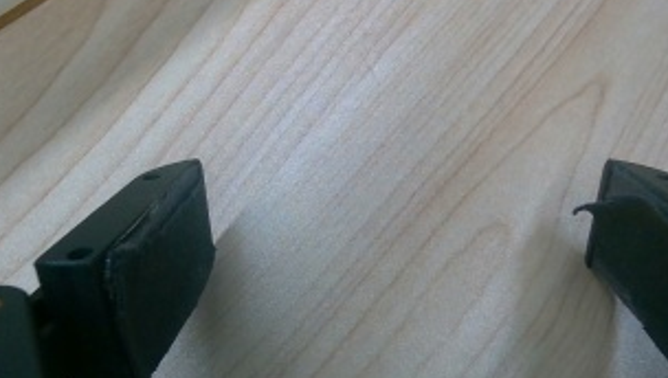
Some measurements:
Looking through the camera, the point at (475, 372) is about 3.5 inches away.
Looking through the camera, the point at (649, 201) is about 2.7 inches away.
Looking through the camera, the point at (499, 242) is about 3.9 inches away.
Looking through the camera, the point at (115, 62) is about 5.0 inches away.
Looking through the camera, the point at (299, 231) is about 4.1 inches away.
